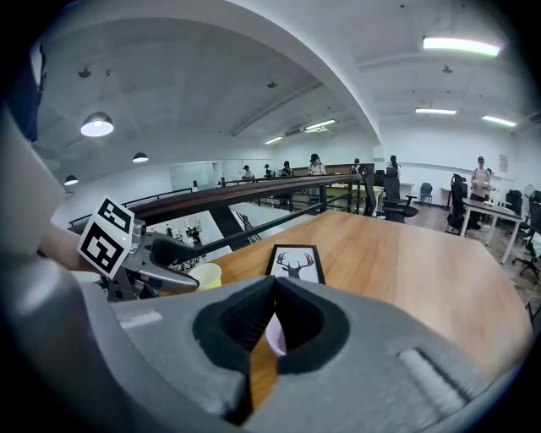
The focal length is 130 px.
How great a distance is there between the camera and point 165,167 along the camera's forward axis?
3883 mm

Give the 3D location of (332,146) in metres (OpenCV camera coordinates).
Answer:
(2.553, -2.881, 4.897)

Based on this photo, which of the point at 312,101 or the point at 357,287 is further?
the point at 312,101

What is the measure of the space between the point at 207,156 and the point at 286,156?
144.64 inches

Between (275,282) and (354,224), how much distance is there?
2.174 feet

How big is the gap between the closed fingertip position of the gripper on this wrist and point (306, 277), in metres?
0.244

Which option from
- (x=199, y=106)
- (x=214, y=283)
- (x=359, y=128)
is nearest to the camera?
(x=214, y=283)

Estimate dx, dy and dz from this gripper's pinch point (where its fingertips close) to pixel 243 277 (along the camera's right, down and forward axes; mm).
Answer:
(-78, 126, 220)

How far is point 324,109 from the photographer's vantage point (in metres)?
3.515

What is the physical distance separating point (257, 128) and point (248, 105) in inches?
76.43

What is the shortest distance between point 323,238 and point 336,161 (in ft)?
18.401

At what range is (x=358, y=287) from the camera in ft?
0.835

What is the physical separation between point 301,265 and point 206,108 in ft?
16.170

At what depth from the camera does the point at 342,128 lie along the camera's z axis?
172.62 inches

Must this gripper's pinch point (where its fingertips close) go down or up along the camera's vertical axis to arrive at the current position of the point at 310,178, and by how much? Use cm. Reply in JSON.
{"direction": "up", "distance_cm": 30.2}

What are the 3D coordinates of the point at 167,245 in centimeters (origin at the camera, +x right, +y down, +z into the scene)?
(-21.1, 6.5, 20.8)

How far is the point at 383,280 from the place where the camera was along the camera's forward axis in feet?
0.826

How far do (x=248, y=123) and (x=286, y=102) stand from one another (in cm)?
186.2

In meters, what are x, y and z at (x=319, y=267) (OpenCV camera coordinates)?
(0.128, 0.153, 0.333)

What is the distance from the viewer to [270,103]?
130.85 inches

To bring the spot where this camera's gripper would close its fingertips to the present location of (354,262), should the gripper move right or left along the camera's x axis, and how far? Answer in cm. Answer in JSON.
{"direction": "right", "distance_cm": 25.7}

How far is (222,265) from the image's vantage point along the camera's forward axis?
1.248 ft

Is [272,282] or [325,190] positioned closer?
[272,282]

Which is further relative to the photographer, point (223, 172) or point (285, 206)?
point (223, 172)

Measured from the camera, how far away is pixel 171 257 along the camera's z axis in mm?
215

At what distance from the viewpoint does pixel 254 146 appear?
5889mm

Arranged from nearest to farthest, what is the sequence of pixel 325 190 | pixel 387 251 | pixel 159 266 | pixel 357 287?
pixel 159 266, pixel 357 287, pixel 387 251, pixel 325 190
